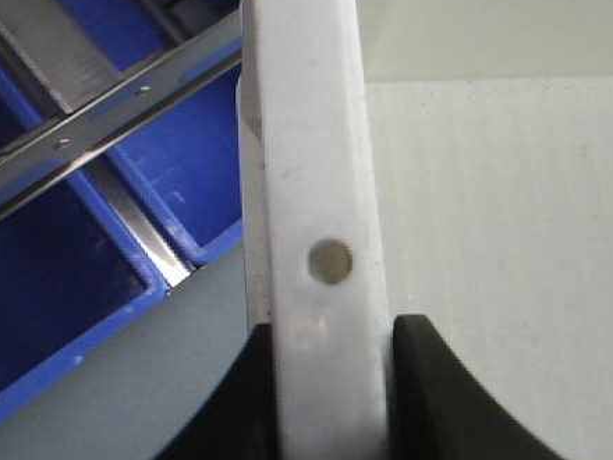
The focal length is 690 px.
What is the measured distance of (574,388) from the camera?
300 mm

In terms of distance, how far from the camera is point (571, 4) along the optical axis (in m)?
0.257

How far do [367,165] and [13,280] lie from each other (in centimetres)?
88.9

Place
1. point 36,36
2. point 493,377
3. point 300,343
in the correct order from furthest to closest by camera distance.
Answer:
point 36,36, point 493,377, point 300,343

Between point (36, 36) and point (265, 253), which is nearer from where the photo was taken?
point (265, 253)

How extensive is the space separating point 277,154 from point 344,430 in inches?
1.49

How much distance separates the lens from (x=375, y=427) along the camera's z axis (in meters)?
0.086

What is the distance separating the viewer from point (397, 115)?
0.312 meters

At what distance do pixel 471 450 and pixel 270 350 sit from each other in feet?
0.109

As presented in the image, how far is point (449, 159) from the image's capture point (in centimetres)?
31.1

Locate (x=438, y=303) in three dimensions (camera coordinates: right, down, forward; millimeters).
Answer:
(57, 32, 299)

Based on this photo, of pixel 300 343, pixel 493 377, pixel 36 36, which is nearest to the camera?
pixel 300 343

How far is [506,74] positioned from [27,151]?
0.818 ft

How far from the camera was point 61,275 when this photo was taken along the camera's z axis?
91.2 centimetres

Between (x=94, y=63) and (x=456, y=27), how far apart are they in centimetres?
20.7

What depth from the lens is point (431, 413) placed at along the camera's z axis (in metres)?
0.083

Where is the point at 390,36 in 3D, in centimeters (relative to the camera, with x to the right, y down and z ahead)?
(3.3, -7.7, 27.0)

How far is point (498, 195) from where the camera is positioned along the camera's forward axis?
0.312 meters

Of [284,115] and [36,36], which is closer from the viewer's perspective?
[284,115]

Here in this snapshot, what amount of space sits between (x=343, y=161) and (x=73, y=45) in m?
0.322

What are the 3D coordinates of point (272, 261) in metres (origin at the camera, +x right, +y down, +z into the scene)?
(-0.005, 0.004, 0.094)

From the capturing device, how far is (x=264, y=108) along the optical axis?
0.330 ft
